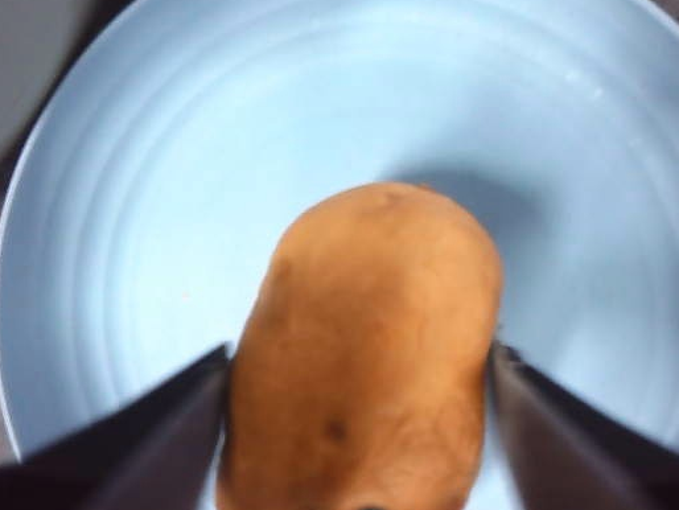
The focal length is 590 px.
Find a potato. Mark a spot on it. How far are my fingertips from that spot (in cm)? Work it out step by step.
Where the fingertips would meet: at (361, 357), depth ≈ 13.4 cm
Potato: at (356, 412), depth ≈ 10.6 cm
Ahead = object depth - fingertip depth = 10.6 - 13.4 = -2.8 cm
Right of the fingertips ≈ -0.1 cm
Down from the fingertips ≈ 0.4 cm
Total distance = √(ahead² + right² + down²) = √((-2.8)² + (-0.1)² + 0.4²) = 2.8 cm
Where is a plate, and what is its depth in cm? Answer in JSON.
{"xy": [312, 62], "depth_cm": 16.7}
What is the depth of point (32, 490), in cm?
6.2
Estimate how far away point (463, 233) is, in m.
0.12
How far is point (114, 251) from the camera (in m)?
0.18
